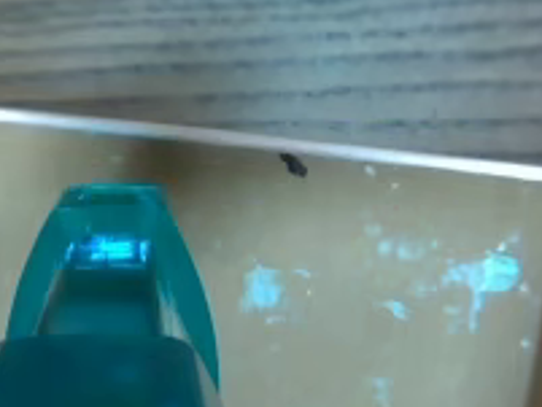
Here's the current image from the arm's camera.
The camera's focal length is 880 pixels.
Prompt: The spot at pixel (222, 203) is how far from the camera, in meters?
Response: 0.262 m

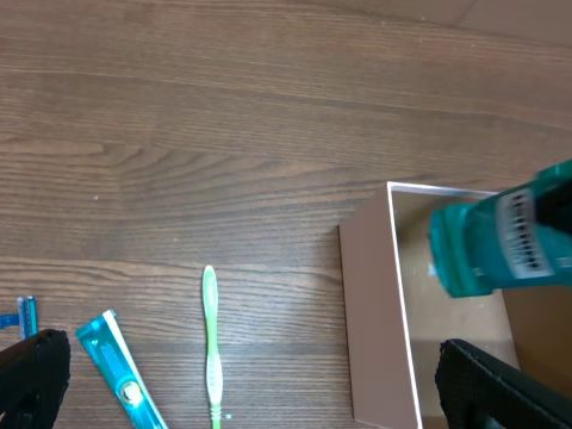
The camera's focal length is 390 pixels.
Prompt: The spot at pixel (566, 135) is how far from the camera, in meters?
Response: 0.565 m

